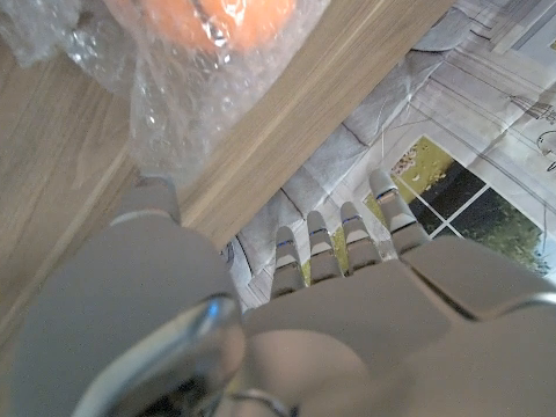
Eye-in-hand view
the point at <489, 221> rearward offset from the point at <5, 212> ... 11cm.
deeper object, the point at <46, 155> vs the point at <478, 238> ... The point at <478, 238>.
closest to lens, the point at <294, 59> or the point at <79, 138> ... The point at <79, 138>.
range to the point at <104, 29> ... 19cm.
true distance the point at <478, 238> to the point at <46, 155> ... 51cm.
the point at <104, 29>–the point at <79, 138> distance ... 9cm.
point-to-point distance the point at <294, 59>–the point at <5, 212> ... 32cm.
